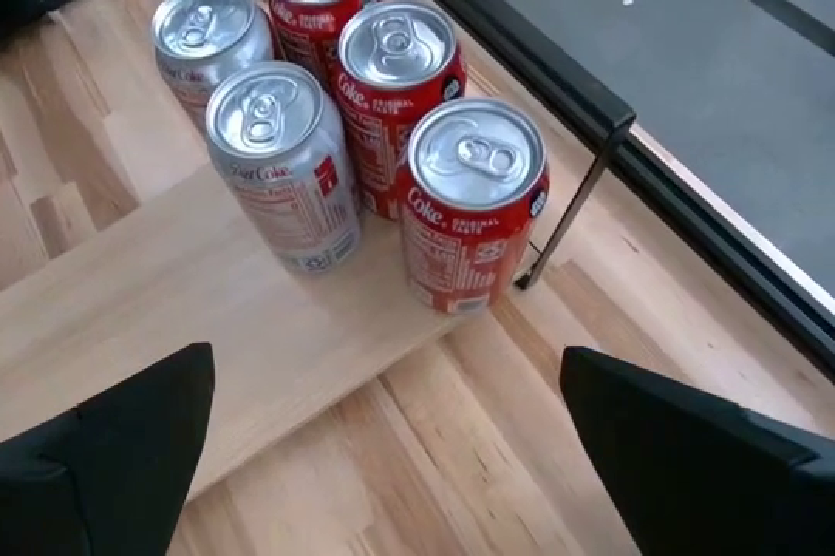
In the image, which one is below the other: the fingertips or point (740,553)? Point (740,553)
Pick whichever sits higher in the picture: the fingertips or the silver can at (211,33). The silver can at (211,33)
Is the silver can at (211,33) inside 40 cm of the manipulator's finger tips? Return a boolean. True
